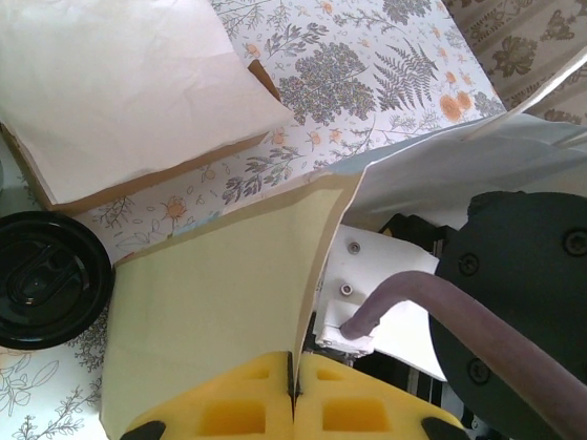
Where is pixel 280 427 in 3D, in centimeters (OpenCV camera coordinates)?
(-0.2, 3.2, 6.2)

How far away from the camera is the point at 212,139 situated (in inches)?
12.78

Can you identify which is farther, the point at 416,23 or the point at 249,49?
the point at 416,23

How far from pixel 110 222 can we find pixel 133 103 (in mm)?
96

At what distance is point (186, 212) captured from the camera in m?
0.360

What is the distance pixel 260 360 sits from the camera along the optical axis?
0.085 metres

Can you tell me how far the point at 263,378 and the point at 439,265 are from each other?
0.202 feet

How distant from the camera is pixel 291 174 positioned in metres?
0.427

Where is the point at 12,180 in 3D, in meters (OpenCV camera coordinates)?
(-0.211, -0.030, 0.300)

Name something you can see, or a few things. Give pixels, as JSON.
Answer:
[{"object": "paper bag", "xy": [218, 281]}]

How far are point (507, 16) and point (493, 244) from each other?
0.730 m

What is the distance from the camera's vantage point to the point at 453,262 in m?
0.111

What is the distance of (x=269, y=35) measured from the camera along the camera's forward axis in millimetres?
465

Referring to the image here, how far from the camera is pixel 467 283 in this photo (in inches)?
4.17

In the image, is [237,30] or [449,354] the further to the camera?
[237,30]

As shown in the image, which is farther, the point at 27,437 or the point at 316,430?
the point at 27,437

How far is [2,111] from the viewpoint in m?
0.274

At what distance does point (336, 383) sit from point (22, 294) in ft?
0.871
